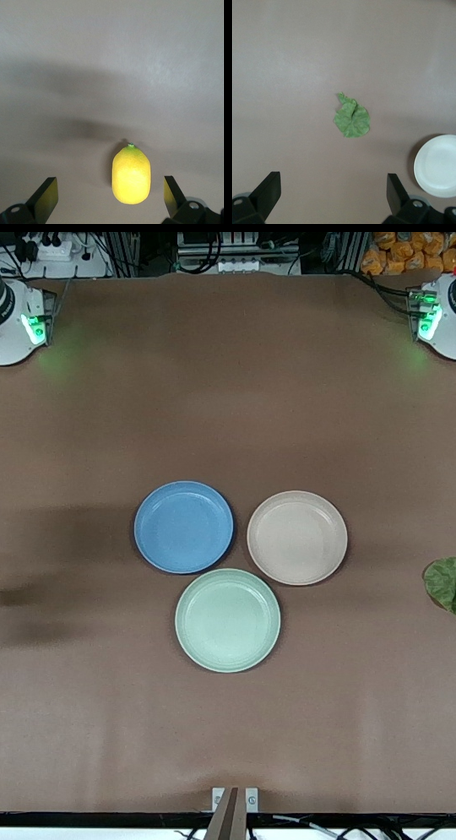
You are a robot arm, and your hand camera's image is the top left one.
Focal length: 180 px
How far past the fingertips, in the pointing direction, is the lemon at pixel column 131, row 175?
approximately 0.07m
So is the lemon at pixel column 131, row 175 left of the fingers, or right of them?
right
